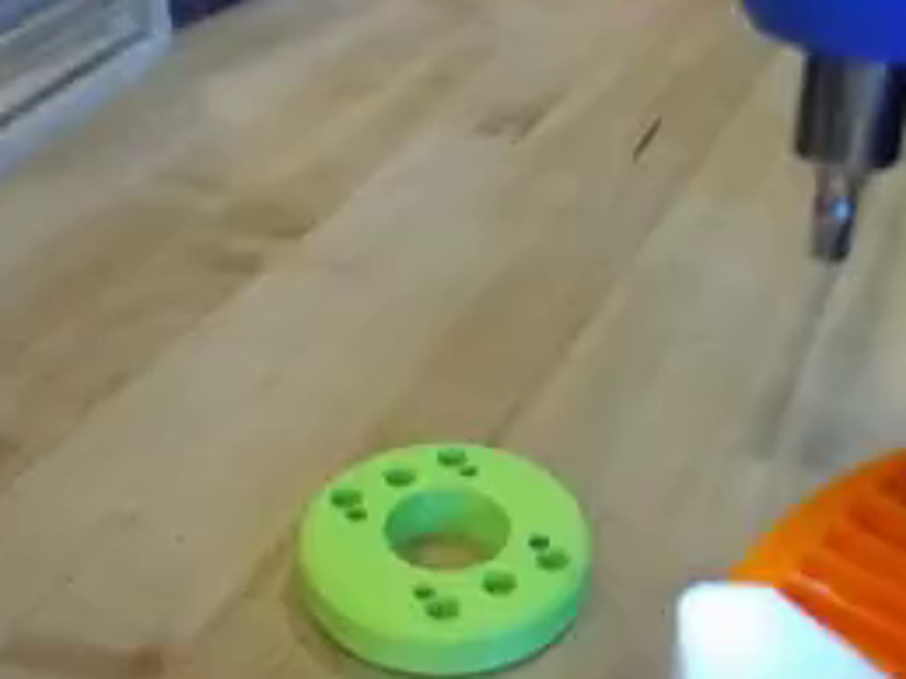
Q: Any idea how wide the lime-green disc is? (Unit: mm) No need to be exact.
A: 85 mm
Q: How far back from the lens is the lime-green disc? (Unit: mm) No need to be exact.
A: 403 mm
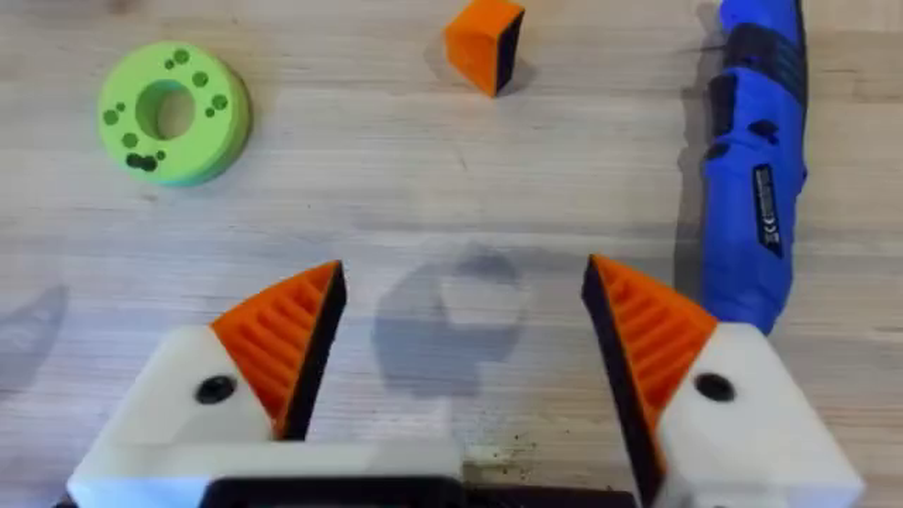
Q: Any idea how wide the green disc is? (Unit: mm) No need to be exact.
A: 91 mm
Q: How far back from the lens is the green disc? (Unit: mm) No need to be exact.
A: 321 mm
